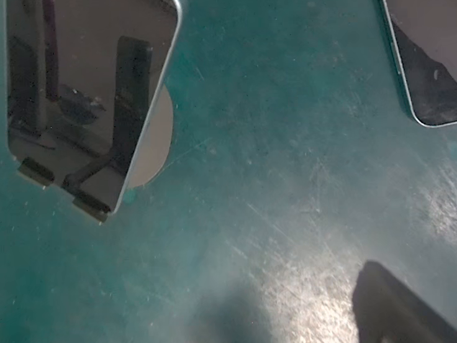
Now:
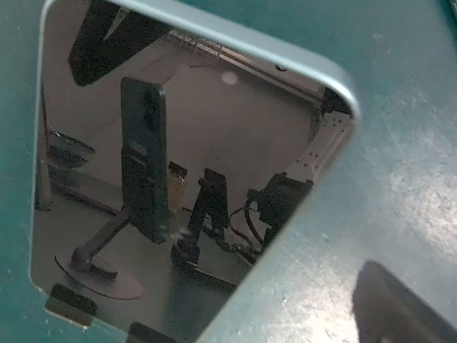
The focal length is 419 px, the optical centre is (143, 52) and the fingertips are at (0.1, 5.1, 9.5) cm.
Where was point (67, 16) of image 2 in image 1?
out of view
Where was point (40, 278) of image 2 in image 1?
[16, 150]
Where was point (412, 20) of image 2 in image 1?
out of view
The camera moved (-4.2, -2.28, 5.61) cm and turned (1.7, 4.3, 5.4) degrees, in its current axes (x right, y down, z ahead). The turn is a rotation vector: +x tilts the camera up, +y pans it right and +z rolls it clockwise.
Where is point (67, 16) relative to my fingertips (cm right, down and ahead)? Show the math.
Match in image 1: out of view, so can't triangulate
Estimated depth ≈ 9.5 cm
Right of the camera = (x - centre x) * depth / focal length = (67 - 143) * 9.5 / 419 = -1.7 cm
Down from the camera = (y - centre y) * depth / focal length = (16 - 52) * 9.5 / 419 = -0.8 cm
From the fingertips = (right, down, depth) - fingertips = (-1.7, -0.8, 9.5) - (0.1, 5.1, 9.5) = (-1.8, -5.9, 0.0) cm
Would the fingertips close on that exact spot? no
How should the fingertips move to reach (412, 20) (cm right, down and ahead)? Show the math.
Match in image 1: out of view, so can't triangulate
Estimated depth ≈ 23.2 cm
Right of the camera ≈ 14.9 cm
Down from the camera ≈ -1.6 cm
From the fingertips = (right, down, depth) - fingertips = (14.9, -1.6, 23.2) - (0.1, 5.1, 9.5) = (14.8, -6.7, 13.7) cm
Would the fingertips close on that exact spot? no
